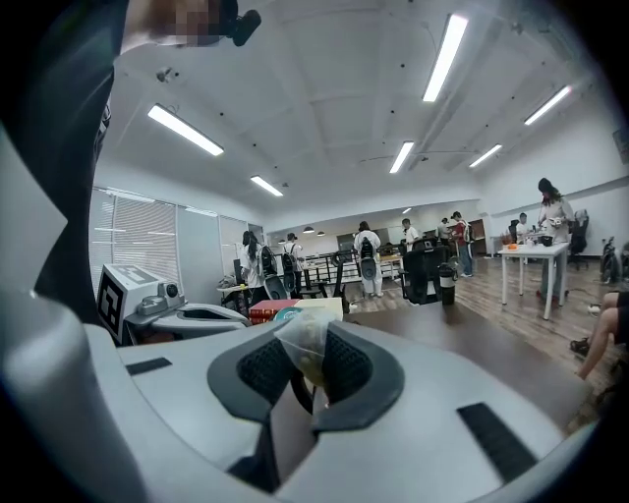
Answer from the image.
farther from camera: the surface at <294, 362> or the surface at <404, 139>?
surface at <404, 139>
farther from camera: the surface at <425, 331> or the surface at <272, 144>?
surface at <272, 144>
farther from camera: the surface at <314, 133> or the surface at <358, 154>?
surface at <358, 154>
Give the depth of the surface at <392, 266> relative to the camera. [meters]
4.09
The surface at <404, 139> and the surface at <314, 133>: distance? [meters]
2.32
What distance is there between the surface at <294, 362> and the surface at <272, 144>? [meters]
4.02
